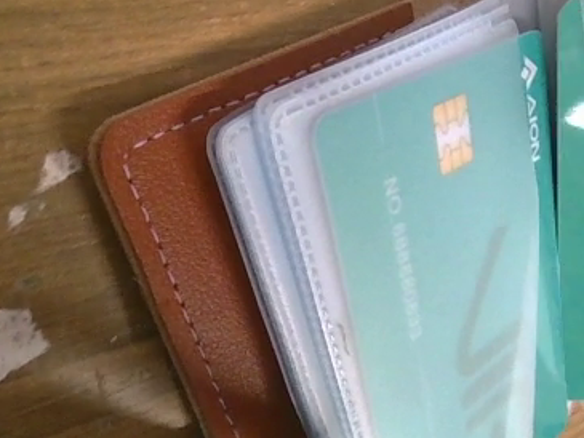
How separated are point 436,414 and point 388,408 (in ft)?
0.043

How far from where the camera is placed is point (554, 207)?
0.124 meters

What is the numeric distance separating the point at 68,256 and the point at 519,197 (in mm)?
78

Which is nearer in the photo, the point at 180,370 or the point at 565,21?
the point at 180,370

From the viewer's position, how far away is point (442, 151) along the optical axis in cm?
9.9

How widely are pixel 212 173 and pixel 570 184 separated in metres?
0.074

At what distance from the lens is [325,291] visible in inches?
3.46

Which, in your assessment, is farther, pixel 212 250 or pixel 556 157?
pixel 556 157

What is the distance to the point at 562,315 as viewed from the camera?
0.429 ft

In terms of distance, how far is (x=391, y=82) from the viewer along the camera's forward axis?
3.58 inches

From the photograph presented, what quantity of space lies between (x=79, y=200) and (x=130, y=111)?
0.042 ft

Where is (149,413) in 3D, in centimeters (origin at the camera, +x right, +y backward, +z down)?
(-2.0, -8.7, 2.8)

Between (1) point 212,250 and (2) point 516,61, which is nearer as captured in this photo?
(1) point 212,250

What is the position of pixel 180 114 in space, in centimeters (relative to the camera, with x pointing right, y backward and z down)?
(-1.4, -8.1, -1.3)

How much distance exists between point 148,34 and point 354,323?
49 mm

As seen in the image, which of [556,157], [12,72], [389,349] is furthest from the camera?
[556,157]

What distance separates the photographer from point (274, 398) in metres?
0.094

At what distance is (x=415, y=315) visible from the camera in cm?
10.0

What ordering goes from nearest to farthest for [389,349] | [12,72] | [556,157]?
[12,72]
[389,349]
[556,157]

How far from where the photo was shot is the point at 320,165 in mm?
85

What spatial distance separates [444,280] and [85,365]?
0.058m

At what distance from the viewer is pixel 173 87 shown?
8.3 centimetres

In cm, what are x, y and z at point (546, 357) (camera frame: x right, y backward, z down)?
(5.2, -12.9, 2.9)
